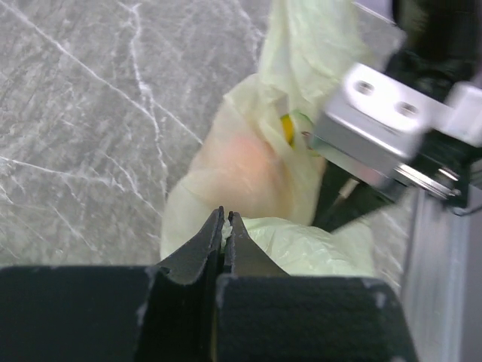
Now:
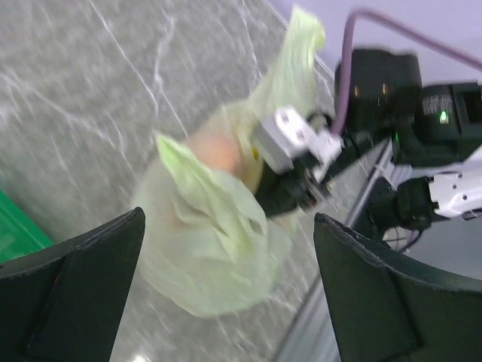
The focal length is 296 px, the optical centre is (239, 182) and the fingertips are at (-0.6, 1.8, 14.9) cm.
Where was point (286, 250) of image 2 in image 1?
[368, 240]
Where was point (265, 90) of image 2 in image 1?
[279, 49]
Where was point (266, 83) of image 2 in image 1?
[275, 39]
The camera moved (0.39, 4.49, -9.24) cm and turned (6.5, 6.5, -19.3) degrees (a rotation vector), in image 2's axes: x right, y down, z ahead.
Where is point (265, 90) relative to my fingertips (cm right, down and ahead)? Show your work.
Same point in image 1: (279, 49)
Lens distortion: small
With the camera's turn undone = (279, 49) rotated by (-6.5, -6.5, 19.3) degrees = (279, 103)
Shift in x = 279 − 265 = 14 px
Pixels from centre = 279 − 239 = 40 px
Depth = (focal length × move right − pixels from centre × move ahead) / shift = (296 × 0.39 − 40 × (-9.24)) / 14 = (115.44 − (-369.6)) / 14 = 485.04 / 14 = 34.6 cm
Right of the camera = (x − centre x) × depth / focal length = (265 − 239) × 34.6 / 296 = 3.0 cm
Down from the camera = (y − centre y) × depth / focal length = (90 − 182) × 34.6 / 296 = -10.8 cm
From the fingertips = (right, down, depth) − fingertips = (3.0, -10.8, 34.6) − (-0.6, 1.8, 14.9) = (3.6, -12.6, 19.7) cm
Is that point where the fingertips would close? no
